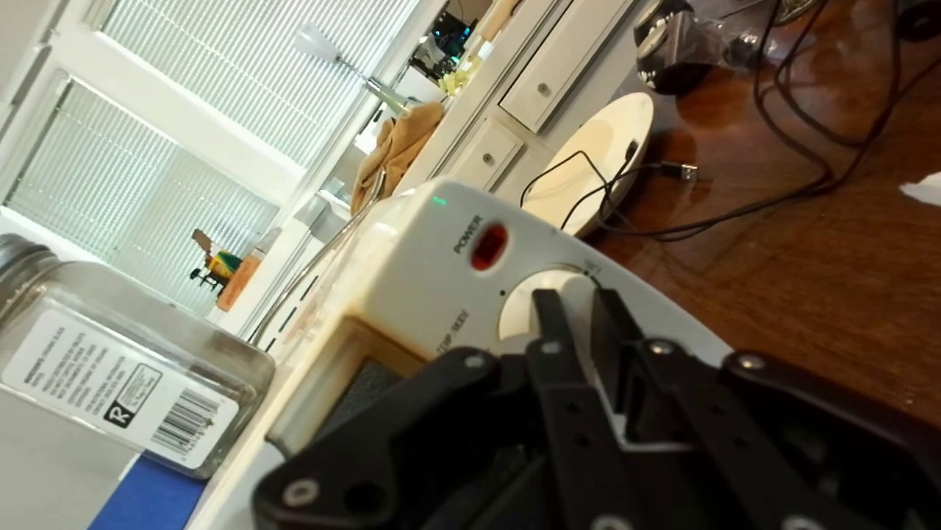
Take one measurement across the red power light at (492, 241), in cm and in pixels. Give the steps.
Real span ≈ 1.8 cm
Endpoints: (474, 268), (504, 226)
Span in pixels = sqrt((504 - 474)^2 + (268 - 226)^2) = 52 px
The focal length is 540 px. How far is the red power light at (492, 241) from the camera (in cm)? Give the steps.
Distance = focal length * real span / span in pixels = 540 * 1.8 / 52 = 18.7 cm
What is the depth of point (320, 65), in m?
1.88
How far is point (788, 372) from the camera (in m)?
0.12
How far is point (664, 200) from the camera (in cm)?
45.9
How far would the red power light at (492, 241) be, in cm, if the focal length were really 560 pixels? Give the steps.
Distance = focal length * real span / span in pixels = 560 * 1.8 / 52 = 19.4 cm
